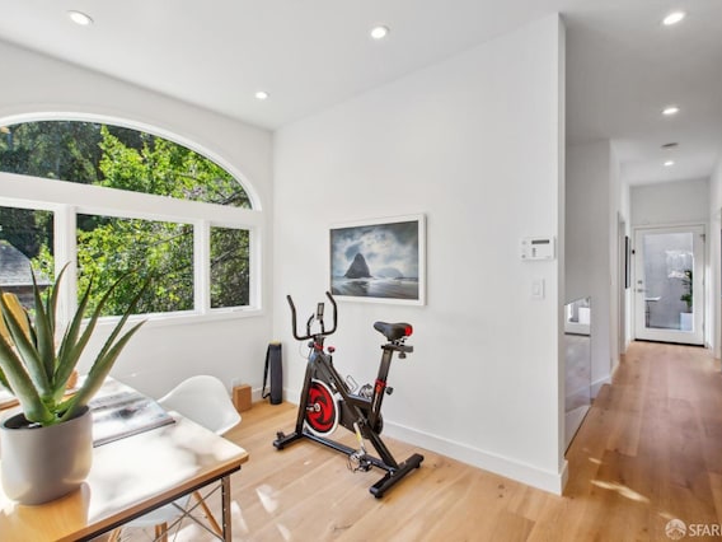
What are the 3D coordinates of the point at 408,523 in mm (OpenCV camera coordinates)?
(251, 1350, 2070)

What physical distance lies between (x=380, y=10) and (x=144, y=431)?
2.53 meters

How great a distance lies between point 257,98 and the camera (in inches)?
134

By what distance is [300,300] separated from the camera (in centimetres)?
388

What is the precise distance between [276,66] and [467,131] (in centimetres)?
151

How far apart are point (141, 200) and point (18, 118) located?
36.0 inches

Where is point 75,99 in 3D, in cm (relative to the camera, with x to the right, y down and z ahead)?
(-213, -128, 278)

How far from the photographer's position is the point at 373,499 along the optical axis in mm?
2271

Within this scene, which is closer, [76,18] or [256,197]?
[76,18]

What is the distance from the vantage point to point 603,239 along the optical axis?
4.42 metres

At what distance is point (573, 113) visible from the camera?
387 centimetres

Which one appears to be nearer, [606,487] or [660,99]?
[606,487]

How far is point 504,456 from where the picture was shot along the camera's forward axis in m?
2.59

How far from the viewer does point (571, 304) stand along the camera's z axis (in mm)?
2942

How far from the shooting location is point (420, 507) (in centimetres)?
221

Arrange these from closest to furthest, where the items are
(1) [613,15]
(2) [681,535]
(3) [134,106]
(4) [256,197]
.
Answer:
(2) [681,535] < (1) [613,15] < (3) [134,106] < (4) [256,197]

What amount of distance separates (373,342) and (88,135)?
283 centimetres

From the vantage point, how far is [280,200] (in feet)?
13.4

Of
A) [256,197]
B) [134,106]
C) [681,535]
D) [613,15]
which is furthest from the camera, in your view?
[256,197]

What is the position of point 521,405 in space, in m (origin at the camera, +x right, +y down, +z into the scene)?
(1.03, 0.87, 2.53)

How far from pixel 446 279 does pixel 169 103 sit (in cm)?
283

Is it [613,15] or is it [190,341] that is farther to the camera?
[190,341]

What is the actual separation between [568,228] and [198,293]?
4.20m
